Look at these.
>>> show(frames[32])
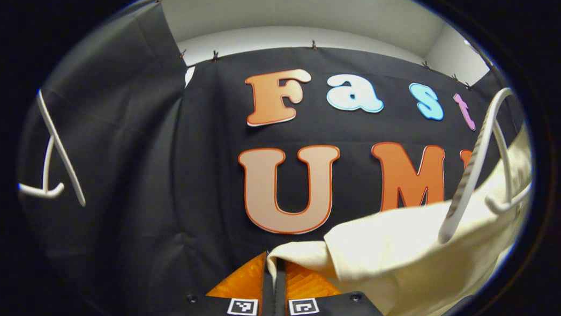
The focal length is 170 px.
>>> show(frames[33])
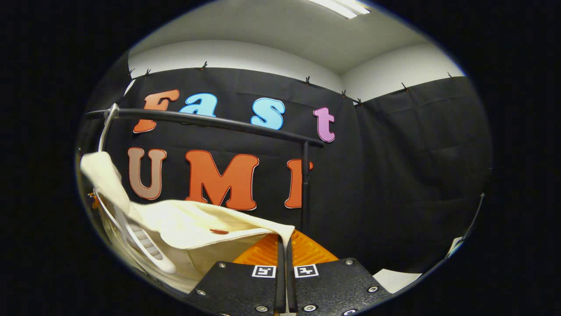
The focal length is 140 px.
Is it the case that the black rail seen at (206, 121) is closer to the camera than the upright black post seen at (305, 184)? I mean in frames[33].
yes

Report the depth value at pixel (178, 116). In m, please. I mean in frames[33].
0.163 m

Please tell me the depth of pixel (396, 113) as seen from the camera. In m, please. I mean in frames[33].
0.840 m

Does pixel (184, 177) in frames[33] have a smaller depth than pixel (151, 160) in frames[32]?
no

